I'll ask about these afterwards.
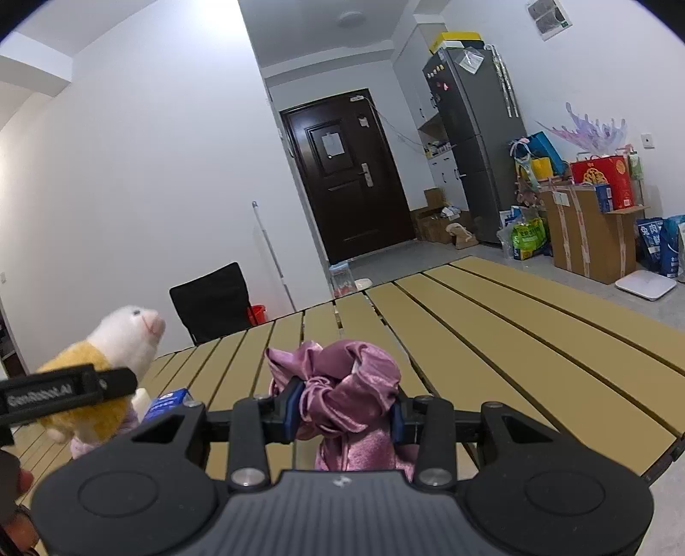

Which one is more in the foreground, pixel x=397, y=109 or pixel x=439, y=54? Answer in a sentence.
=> Pixel x=439, y=54 is the nearer one.
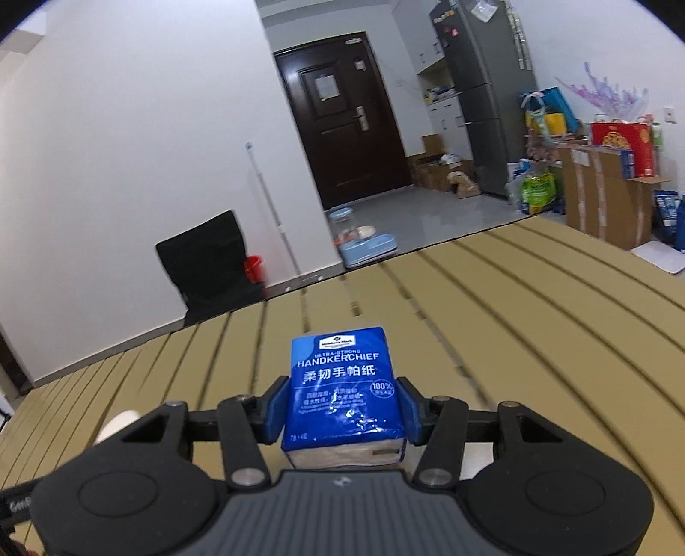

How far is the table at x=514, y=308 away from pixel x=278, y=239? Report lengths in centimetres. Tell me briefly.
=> Close to 145 cm.
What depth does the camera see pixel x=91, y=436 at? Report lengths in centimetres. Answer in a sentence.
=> That's 27 cm.
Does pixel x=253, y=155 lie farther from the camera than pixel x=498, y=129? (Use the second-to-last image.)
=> no
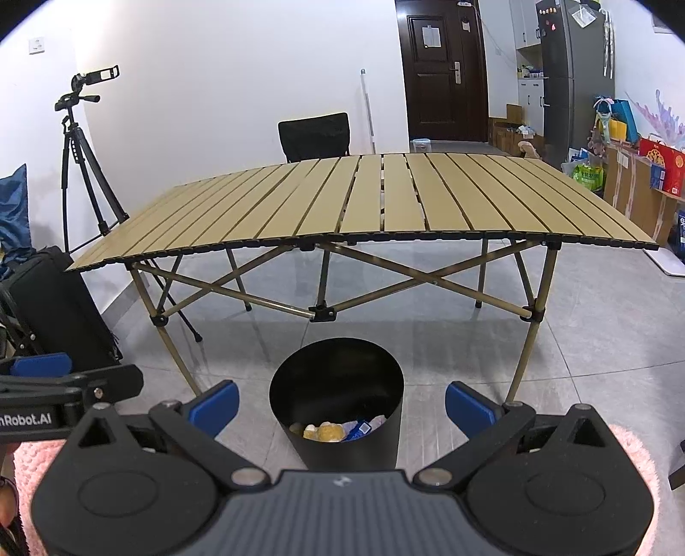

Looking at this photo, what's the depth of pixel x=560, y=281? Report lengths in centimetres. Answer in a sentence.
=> It's roughly 105 cm from the lens.
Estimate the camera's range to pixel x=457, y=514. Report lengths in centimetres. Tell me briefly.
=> Looks like 4 cm.
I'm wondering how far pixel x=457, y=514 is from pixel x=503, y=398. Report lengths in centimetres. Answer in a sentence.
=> My estimate is 79 cm.
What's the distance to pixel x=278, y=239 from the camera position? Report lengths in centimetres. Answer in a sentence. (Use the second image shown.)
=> I'd estimate 158 cm.
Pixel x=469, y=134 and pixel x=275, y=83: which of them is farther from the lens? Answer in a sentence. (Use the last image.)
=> The farther one is pixel x=469, y=134.
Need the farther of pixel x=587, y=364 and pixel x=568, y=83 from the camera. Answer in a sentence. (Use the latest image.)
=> Pixel x=568, y=83 is further.
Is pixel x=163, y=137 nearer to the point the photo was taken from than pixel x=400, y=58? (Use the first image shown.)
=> yes
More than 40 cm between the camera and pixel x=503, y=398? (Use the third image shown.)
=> yes
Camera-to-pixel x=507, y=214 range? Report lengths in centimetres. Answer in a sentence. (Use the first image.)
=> Pixel x=507, y=214 sits about 214 cm away.
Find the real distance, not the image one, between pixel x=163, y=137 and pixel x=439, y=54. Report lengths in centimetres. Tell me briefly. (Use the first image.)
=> Roughly 218 cm in a straight line.
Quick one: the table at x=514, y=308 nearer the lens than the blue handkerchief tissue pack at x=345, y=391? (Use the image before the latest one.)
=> no
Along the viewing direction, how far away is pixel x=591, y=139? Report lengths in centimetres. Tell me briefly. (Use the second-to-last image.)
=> Around 119 cm.
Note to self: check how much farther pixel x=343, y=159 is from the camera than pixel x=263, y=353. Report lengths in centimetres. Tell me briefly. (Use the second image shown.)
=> by 317 cm
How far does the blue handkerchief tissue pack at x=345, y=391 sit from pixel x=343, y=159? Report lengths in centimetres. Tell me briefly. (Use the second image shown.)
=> 384 cm or so.
